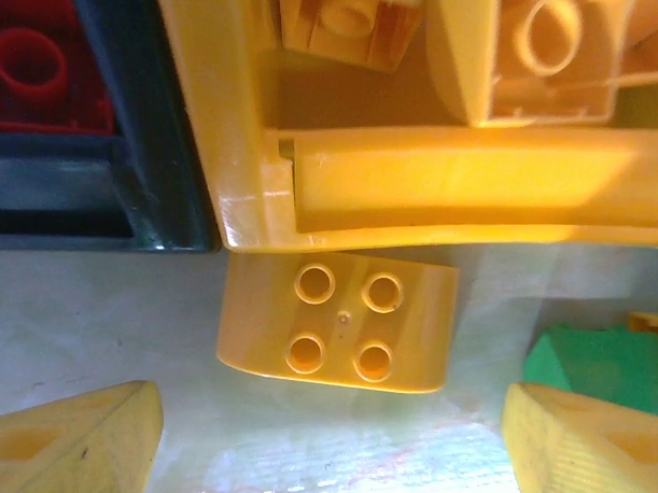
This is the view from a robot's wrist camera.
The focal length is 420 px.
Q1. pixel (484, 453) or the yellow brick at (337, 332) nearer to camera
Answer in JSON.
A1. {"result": "yellow brick at (337, 332)"}

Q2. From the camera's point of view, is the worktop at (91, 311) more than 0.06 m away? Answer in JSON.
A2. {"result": true}

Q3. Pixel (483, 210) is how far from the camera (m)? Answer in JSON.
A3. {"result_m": 0.086}

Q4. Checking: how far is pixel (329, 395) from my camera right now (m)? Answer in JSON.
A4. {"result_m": 0.120}

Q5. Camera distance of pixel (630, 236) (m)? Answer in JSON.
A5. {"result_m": 0.089}

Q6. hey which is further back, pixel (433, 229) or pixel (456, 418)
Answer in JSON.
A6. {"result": "pixel (456, 418)"}

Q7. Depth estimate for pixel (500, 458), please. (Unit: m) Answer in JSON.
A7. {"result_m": 0.122}

